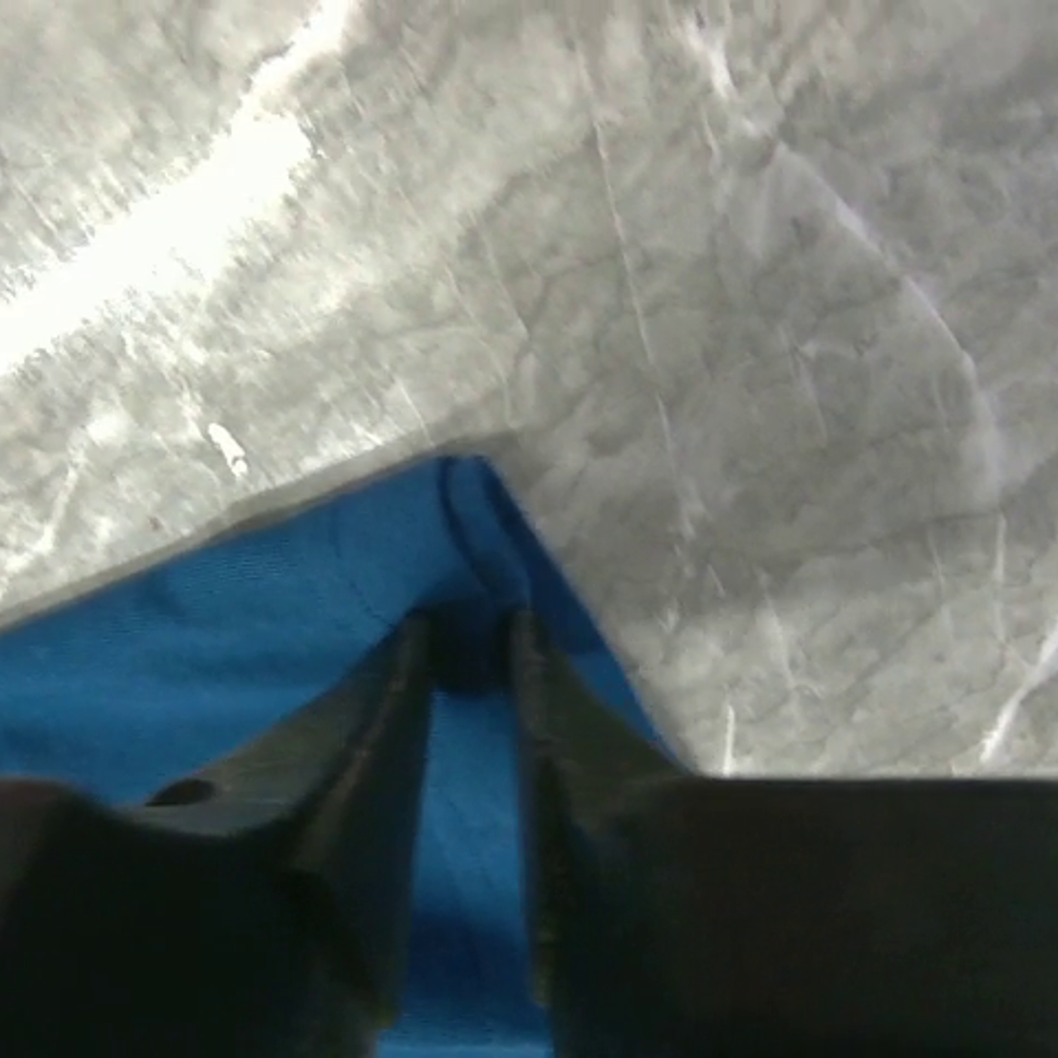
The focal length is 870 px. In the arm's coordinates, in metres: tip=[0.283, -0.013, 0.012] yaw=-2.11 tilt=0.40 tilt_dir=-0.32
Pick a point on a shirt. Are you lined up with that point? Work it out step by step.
Shirt: pixel (219, 640)
Going straight down, the gripper lands at: (470, 630)
Gap right in the image ≈ -0.046 m
Gap up in the image ≈ -0.005 m
Image right, in the arm's axes = (cos(yaw), sin(yaw)) = (cos(-2.11), sin(-2.11)) = (-0.513, -0.858)
Image up, in the arm's axes = (-sin(yaw), cos(yaw)) = (0.858, -0.513)
Move = gap right · image right + gap up · image up = -0.046 · (-0.513, -0.858) + (-0.005) · (0.858, -0.513) = (0.019, 0.042) m
New position = tip + move = (0.283, -0.013) + (0.019, 0.042) = (0.302, 0.029) m
Length of the move = √(0.019² + 0.042²) = 0.046 m
Lined up (within 0.02 m)? 0.046 ≥ 0.02, so no
